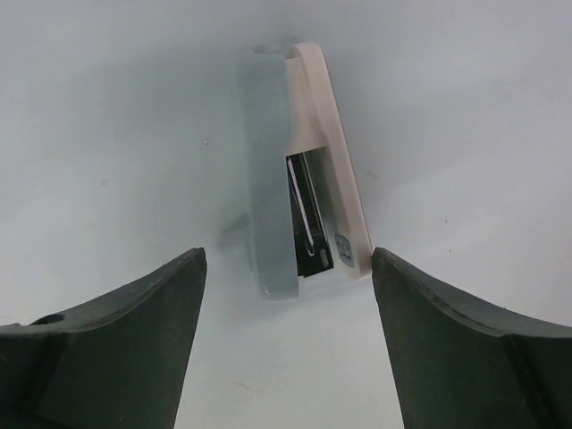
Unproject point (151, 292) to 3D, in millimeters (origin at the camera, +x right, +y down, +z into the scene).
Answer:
(-38, 21, 96)

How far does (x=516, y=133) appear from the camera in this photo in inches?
7.42

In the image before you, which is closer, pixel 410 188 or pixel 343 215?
pixel 343 215

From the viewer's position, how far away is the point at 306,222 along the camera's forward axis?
0.161 metres

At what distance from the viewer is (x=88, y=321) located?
0.075 metres

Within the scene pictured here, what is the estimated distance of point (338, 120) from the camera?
0.472 ft

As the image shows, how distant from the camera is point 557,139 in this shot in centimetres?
19.5

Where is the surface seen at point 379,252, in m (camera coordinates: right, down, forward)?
(0.036, 0.014, 0.140)

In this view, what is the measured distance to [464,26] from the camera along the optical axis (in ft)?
0.577

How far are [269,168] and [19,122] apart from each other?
0.101 m

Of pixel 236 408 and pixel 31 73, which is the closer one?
pixel 31 73

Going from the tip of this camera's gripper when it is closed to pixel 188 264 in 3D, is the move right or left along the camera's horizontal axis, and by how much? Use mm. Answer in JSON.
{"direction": "left", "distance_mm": 36}

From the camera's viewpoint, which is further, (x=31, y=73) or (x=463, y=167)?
(x=463, y=167)

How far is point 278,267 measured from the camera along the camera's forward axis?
0.522ft

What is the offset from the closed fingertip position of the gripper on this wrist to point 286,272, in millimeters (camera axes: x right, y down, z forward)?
(0, 8, 11)

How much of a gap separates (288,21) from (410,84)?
6.6cm

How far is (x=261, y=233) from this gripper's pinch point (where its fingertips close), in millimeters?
17

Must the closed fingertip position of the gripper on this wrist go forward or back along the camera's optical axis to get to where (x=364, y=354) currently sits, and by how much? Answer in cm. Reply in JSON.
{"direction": "forward", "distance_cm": 3.0}

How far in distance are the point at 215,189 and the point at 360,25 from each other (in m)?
0.103

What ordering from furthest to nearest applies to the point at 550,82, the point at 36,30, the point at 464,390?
the point at 550,82 > the point at 36,30 > the point at 464,390

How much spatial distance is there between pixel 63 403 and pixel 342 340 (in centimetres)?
13.5

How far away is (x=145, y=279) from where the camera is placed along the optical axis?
0.106m

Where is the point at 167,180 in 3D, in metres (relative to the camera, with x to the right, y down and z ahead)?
(-0.053, -0.016, 0.150)

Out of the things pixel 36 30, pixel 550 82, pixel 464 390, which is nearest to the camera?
pixel 464 390

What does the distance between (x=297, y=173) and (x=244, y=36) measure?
65 mm

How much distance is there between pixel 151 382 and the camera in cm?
9.4

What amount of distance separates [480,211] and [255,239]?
0.123 metres
